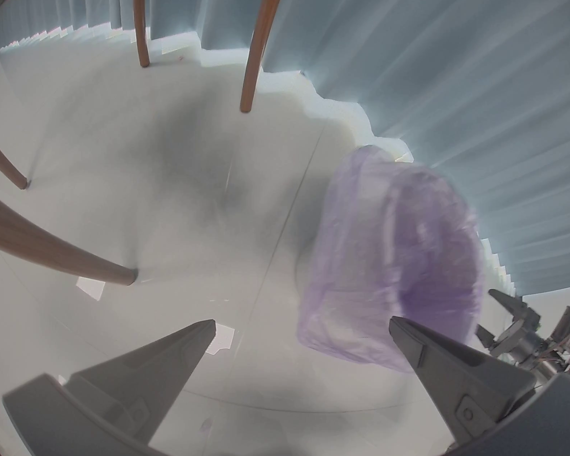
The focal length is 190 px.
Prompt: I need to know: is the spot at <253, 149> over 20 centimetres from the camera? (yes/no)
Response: Yes

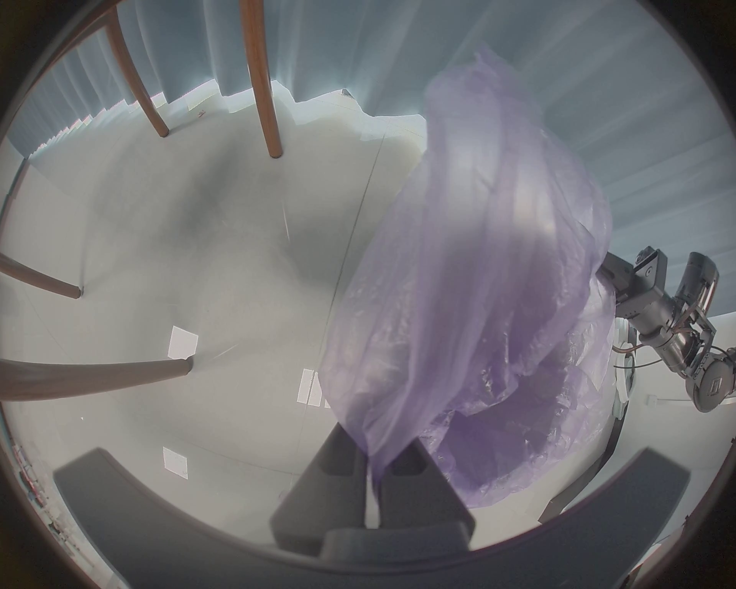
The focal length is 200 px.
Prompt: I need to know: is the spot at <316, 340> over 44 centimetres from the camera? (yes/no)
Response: No

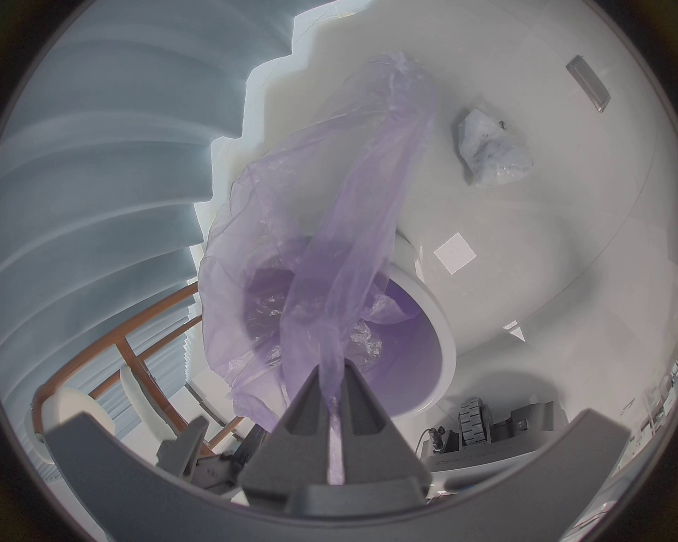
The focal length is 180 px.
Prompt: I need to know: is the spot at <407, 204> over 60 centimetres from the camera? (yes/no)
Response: No

